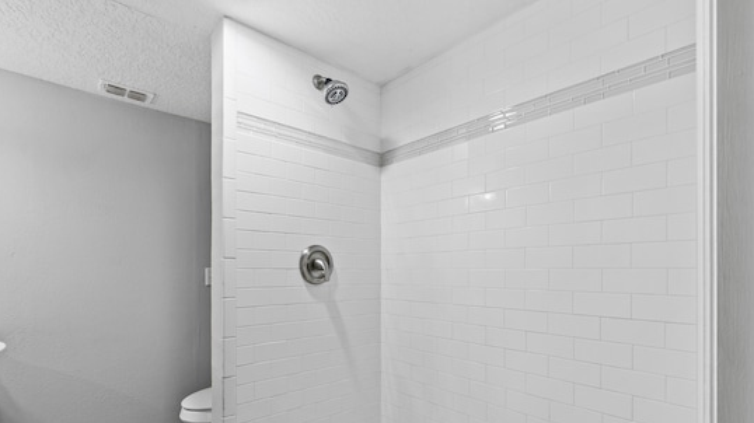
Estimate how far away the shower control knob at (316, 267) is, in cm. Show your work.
Opposite edges: (316, 244), (316, 285)
True size ~ 19.6 cm
Size in the image = 285 - 244 = 41 px
Focal length ~ 390 px
Distance = focal length * true size / size in the image = 390 * 19.6 / 41 = 186.4 cm
